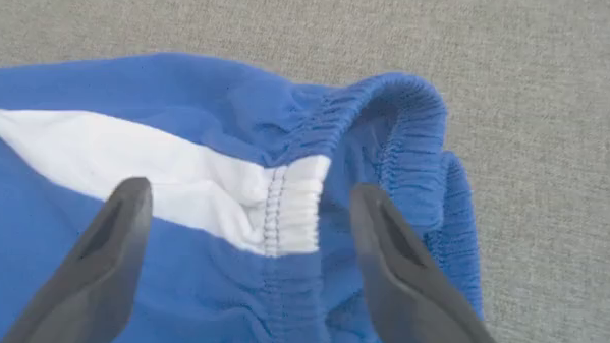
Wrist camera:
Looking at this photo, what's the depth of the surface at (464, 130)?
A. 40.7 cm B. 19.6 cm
B.
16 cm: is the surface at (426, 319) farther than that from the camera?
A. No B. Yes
A.
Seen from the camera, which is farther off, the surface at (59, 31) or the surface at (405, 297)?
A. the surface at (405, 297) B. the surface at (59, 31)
B.
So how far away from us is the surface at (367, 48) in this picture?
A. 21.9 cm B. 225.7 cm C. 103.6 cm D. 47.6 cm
A.
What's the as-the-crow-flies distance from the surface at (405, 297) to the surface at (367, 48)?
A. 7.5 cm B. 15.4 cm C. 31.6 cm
B.
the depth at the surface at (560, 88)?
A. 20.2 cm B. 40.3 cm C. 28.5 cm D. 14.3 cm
A.
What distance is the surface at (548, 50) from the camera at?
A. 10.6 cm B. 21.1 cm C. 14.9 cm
B.
